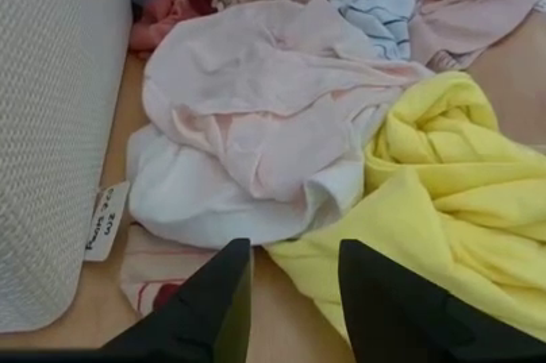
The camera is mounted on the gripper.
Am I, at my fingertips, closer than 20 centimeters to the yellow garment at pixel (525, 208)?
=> Yes
